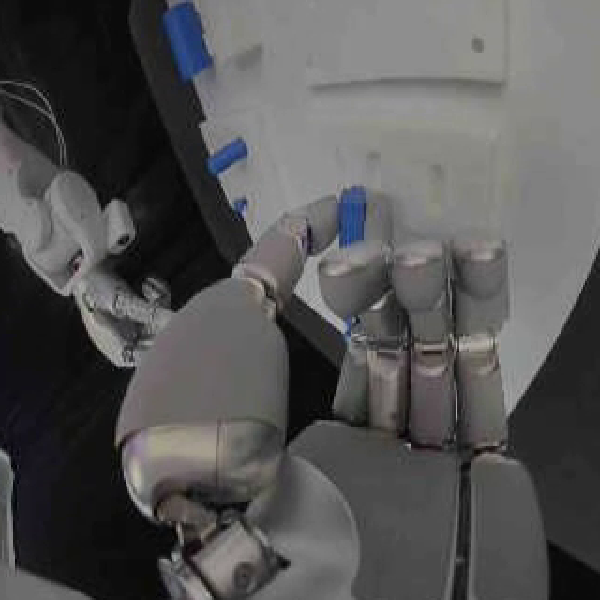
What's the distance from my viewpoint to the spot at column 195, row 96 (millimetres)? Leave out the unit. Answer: 280
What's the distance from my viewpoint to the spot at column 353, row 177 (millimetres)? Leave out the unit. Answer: 142
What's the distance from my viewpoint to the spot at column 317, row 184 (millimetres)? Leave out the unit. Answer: 179
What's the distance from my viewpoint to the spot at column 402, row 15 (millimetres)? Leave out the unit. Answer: 72
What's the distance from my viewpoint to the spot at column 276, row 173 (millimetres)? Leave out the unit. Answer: 213
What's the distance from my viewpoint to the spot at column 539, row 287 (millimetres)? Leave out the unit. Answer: 92
